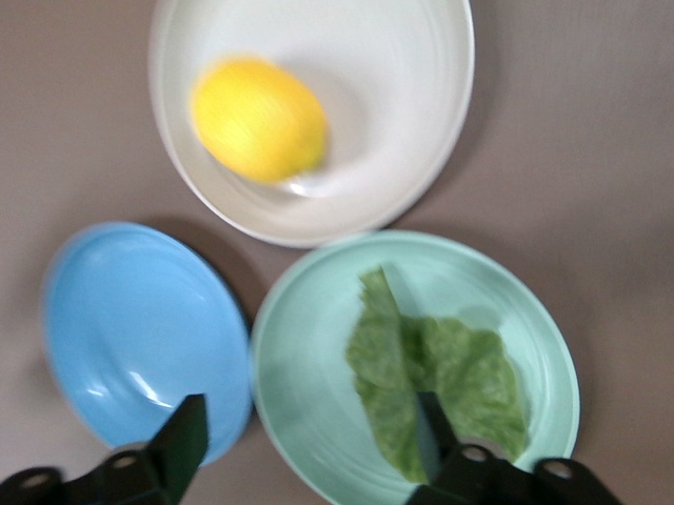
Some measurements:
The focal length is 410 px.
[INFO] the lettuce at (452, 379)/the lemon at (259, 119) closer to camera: the lemon
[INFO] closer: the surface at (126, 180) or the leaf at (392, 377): the leaf at (392, 377)
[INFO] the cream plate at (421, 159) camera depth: 8.8 inches
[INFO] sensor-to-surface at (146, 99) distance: 11.6 inches
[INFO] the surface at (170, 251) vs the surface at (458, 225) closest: the surface at (458, 225)
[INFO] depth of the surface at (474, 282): 8.9 inches
